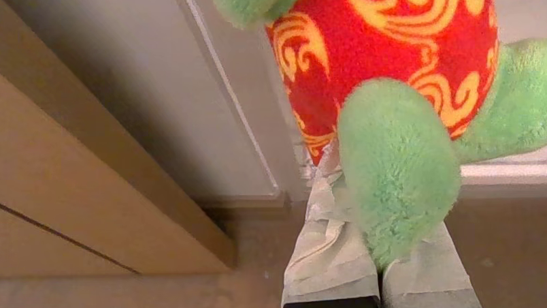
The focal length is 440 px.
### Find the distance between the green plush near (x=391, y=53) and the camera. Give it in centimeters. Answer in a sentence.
From the viewpoint of this photo, the green plush near (x=391, y=53) is 12.7 cm away.

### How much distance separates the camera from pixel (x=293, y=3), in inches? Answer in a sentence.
Looking through the camera, pixel (x=293, y=3) is about 5.4 in away.

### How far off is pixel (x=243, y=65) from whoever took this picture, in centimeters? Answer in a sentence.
Pixel (x=243, y=65) sits 45.3 cm from the camera.

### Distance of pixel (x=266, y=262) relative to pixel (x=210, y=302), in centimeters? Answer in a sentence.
The estimated distance from pixel (x=266, y=262) to pixel (x=210, y=302) is 11.1 cm.

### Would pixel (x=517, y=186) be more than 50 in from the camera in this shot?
no

